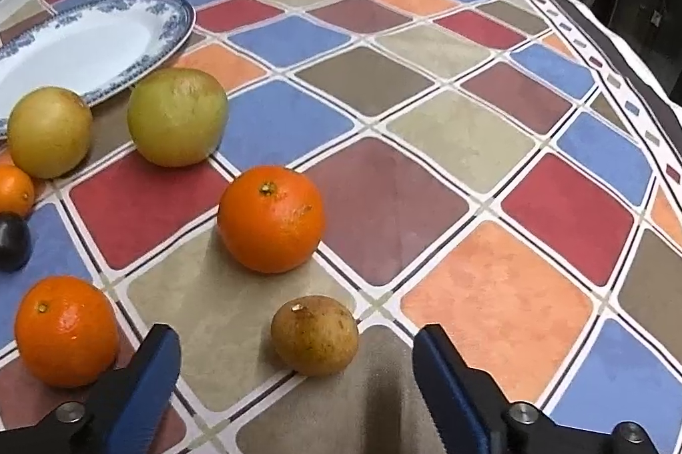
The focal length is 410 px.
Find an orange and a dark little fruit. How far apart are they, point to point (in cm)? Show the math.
Orange: at (269, 215), depth ≈ 14.1 cm
Dark little fruit: at (3, 239), depth ≈ 15.1 cm
Offset across the image ≈ 12.3 cm
Depth offset = 15.1 - 14.1 = 1.0 cm
Distance = sqrt(offset across the image^2 + depth offset^2) = sqrt(12.3^2 + 1.0^2) = 12.3 cm
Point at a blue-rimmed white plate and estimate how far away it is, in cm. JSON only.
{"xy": [99, 47], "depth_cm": 29.0}
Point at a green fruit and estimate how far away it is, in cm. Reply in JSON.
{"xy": [177, 110], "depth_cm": 16.9}
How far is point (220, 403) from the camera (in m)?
0.128
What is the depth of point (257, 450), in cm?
11.8
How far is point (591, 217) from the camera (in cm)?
17.5
